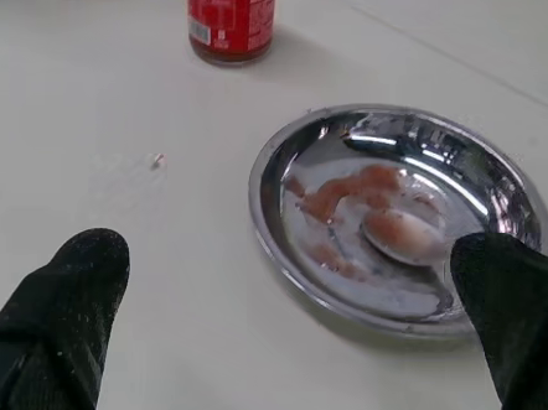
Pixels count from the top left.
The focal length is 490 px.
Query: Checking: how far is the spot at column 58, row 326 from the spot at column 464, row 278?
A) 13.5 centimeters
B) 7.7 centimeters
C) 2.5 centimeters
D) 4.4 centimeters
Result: B
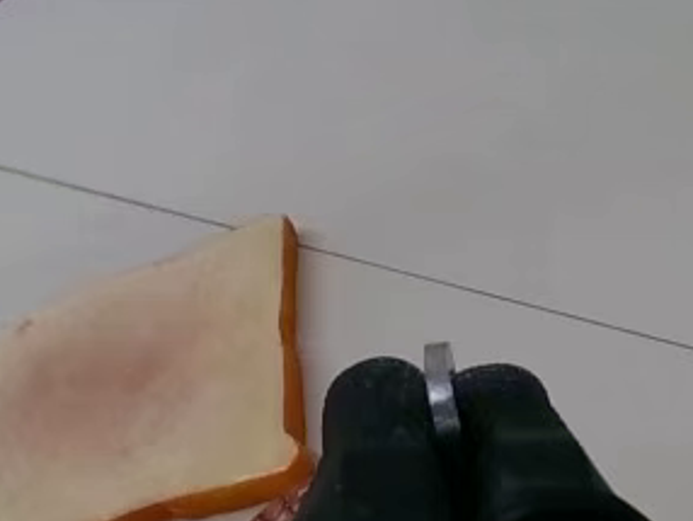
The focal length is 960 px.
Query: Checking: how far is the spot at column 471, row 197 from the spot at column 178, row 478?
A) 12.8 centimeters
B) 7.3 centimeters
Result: A
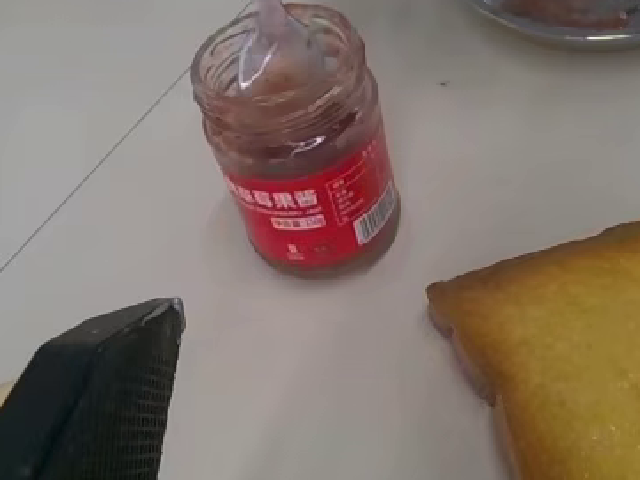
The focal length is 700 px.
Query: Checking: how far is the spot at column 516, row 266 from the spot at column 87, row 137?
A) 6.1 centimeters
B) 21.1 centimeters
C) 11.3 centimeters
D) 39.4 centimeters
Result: B
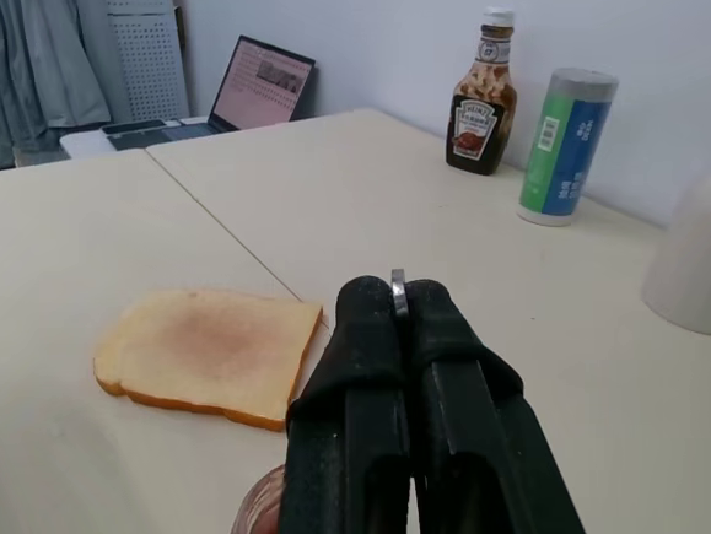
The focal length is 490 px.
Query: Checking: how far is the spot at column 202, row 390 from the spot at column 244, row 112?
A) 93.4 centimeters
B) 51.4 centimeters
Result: A
